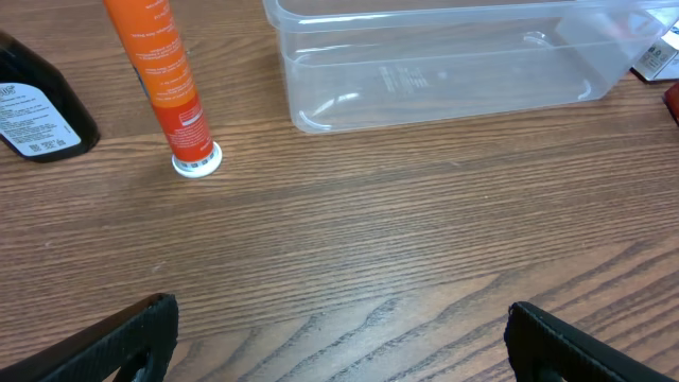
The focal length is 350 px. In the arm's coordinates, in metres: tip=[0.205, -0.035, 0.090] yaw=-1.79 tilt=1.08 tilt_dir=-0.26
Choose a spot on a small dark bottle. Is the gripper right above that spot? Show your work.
Small dark bottle: pixel (48, 126)
Going straight down, the gripper lands at: (325, 370)
Offset right in the image: about -0.186 m
Offset up in the image: about 0.136 m
Image right, in the arm's axes = (cos(yaw), sin(yaw)) = (cos(-1.79), sin(-1.79)) = (-0.217, -0.976)
Image up, in the arm's axes = (-sin(yaw), cos(yaw)) = (0.976, -0.217)
Move = offset right * image right + offset up * image up = -0.186 * (-0.217, -0.976) + 0.136 * (0.976, -0.217) = (0.173, 0.152) m
Target = tip + move = (0.205, -0.035) + (0.173, 0.152) = (0.378, 0.117) m
Length of the move = sqrt(0.173^2 + 0.152^2) = 0.230 m
Lined up (within 0.02 m)? 0.230 >= 0.02, so no
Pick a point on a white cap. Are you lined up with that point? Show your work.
White cap: pixel (198, 169)
Going straight down, the gripper lands at: (325, 370)
Offset right in the image: about -0.091 m
Offset up in the image: about 0.122 m
Image right, in the arm's axes = (cos(yaw), sin(yaw)) = (cos(-1.79), sin(-1.79)) = (-0.217, -0.976)
Image up, in the arm's axes = (-sin(yaw), cos(yaw)) = (0.976, -0.217)
Move = offset right * image right + offset up * image up = -0.091 * (-0.217, -0.976) + 0.122 * (0.976, -0.217) = (0.139, 0.062) m
Target = tip + move = (0.205, -0.035) + (0.139, 0.062) = (0.344, 0.027) m
Length of the move = sqrt(0.139^2 + 0.062^2) = 0.152 m
Lined up (within 0.02 m)? 0.152 >= 0.02, so no
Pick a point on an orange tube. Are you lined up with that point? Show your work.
Orange tube: pixel (142, 17)
Going straight down, the gripper lands at: (325, 370)
Offset right in the image: about -0.090 m
Offset up in the image: about 0.127 m
Image right, in the arm's axes = (cos(yaw), sin(yaw)) = (cos(-1.79), sin(-1.79)) = (-0.217, -0.976)
Image up, in the arm's axes = (-sin(yaw), cos(yaw)) = (0.976, -0.217)
Move = offset right * image right + offset up * image up = -0.090 * (-0.217, -0.976) + 0.127 * (0.976, -0.217) = (0.143, 0.060) m
Target = tip + move = (0.205, -0.035) + (0.143, 0.060) = (0.348, 0.025) m
Length of the move = sqrt(0.143^2 + 0.060^2) = 0.155 m
Lined up (within 0.02 m)? 0.155 >= 0.02, so no
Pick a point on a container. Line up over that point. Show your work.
Container: pixel (395, 62)
Going straight down, the gripper lands at: (325, 370)
Offset right in the image: about 0.039 m
Offset up in the image: about 0.171 m
Image right, in the arm's axes = (cos(yaw), sin(yaw)) = (cos(-1.79), sin(-1.79)) = (-0.217, -0.976)
Image up, in the arm's axes = (-sin(yaw), cos(yaw)) = (0.976, -0.217)
Move = offset right * image right + offset up * image up = 0.039 * (-0.217, -0.976) + 0.171 * (0.976, -0.217) = (0.158, -0.075) m
Target = tip + move = (0.205, -0.035) + (0.158, -0.075) = (0.363, -0.110) m
Length of the move = sqrt(0.158^2 + (-0.075)^2) = 0.175 m
Lined up before moving (within 0.02 m)? 0.175 >= 0.02, so no
